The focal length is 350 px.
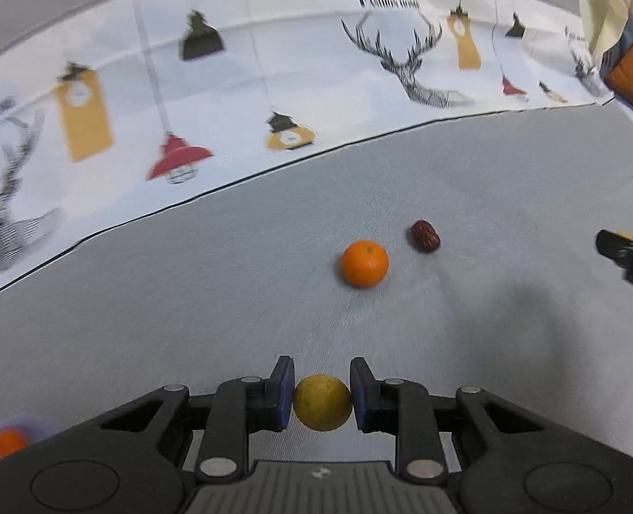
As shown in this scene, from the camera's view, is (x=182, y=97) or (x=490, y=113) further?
(x=490, y=113)

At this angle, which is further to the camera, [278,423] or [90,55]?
[90,55]

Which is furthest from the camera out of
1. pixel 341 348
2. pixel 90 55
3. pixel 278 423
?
pixel 90 55

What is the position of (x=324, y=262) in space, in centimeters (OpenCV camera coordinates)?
(0.7, 0.4, 29.1)

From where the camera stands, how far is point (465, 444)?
0.076 meters

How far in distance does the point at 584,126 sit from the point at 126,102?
2.501 ft

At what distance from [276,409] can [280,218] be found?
242 mm

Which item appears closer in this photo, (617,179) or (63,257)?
(63,257)

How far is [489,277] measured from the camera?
10.93 inches

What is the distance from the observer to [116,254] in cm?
29.8

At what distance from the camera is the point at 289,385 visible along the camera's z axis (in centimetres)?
11.9

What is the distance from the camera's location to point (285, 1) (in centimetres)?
37.1

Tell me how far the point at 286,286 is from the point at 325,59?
0.339 metres

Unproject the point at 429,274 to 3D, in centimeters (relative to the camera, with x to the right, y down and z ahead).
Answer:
(9.4, 1.4, 28.2)

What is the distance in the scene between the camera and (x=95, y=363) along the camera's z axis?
22.7 cm

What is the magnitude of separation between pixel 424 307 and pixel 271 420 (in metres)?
0.193

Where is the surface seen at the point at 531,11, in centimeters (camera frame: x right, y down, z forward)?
(45.0, -53.8, 50.5)

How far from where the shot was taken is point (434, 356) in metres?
0.235

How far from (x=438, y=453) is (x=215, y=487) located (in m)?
0.045

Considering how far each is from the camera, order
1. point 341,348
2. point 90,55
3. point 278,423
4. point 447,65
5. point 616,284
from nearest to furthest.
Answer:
point 278,423
point 341,348
point 616,284
point 90,55
point 447,65

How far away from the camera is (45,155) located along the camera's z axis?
1.055 feet

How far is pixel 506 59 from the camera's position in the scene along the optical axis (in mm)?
548

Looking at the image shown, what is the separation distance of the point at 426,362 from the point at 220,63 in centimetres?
40.3
